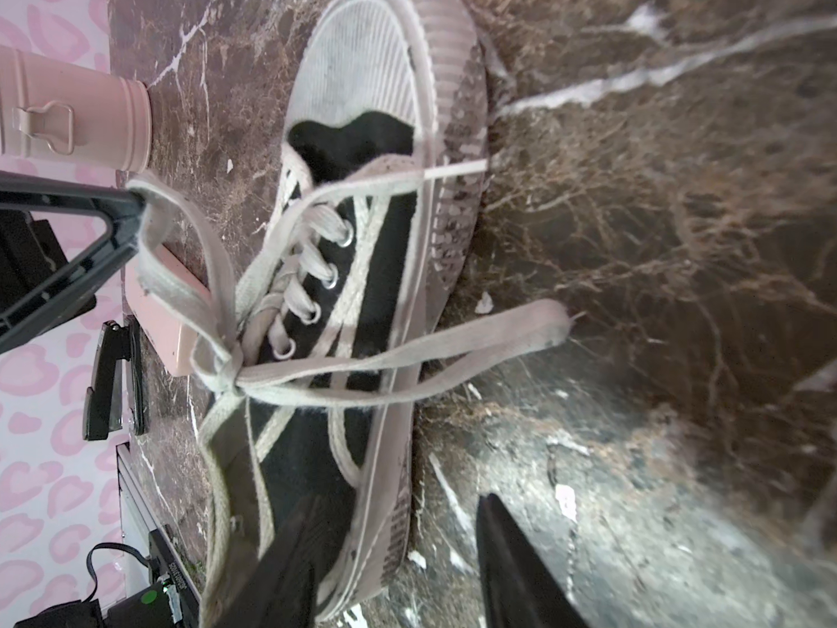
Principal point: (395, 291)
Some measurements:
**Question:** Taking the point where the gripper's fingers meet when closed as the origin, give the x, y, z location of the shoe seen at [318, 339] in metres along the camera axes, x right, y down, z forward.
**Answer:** -0.027, -0.038, 0.037

